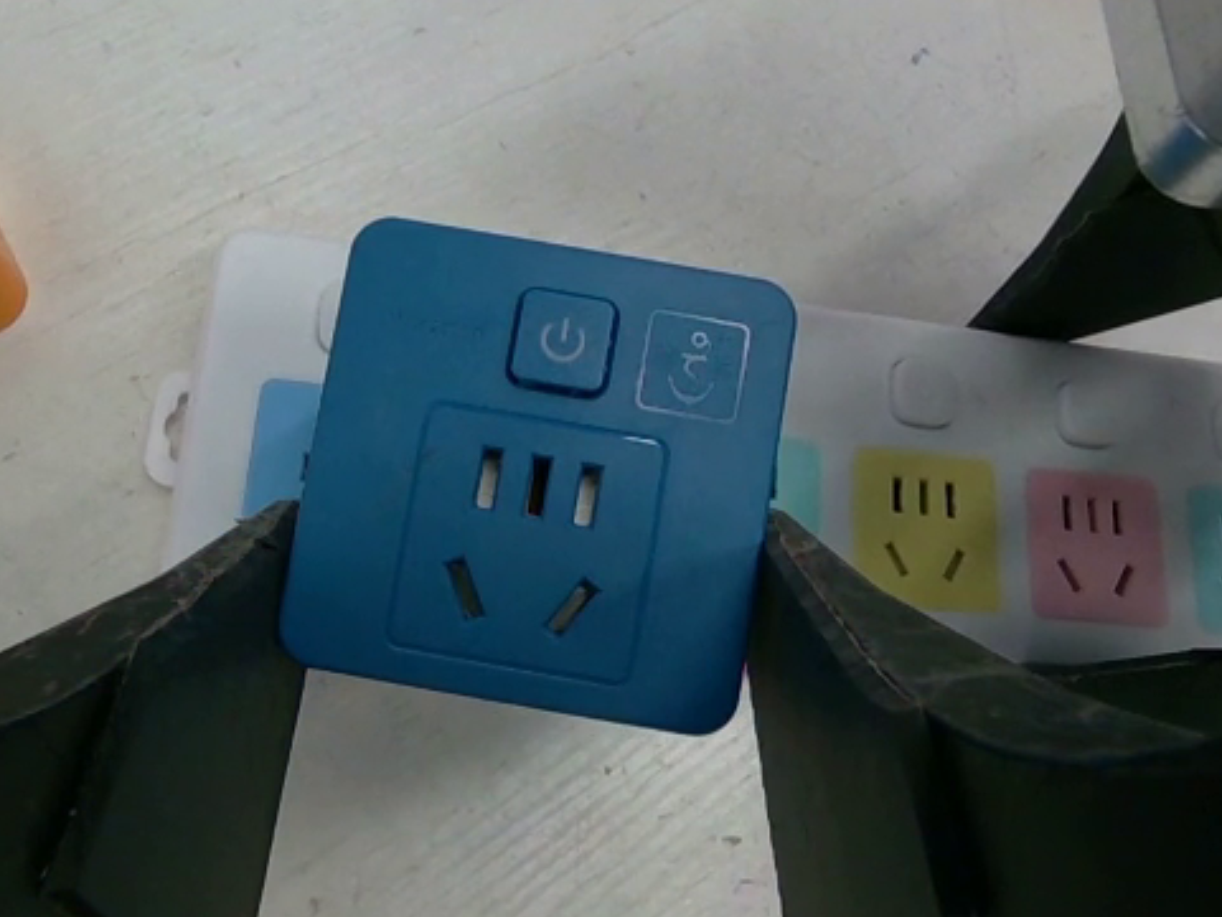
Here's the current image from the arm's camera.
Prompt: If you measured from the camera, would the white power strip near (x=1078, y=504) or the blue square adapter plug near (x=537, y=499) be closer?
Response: The blue square adapter plug is closer to the camera.

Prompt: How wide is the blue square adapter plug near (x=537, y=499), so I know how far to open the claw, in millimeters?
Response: Looks like 59 mm.

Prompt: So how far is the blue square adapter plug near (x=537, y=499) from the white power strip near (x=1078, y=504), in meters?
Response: approx 0.152 m

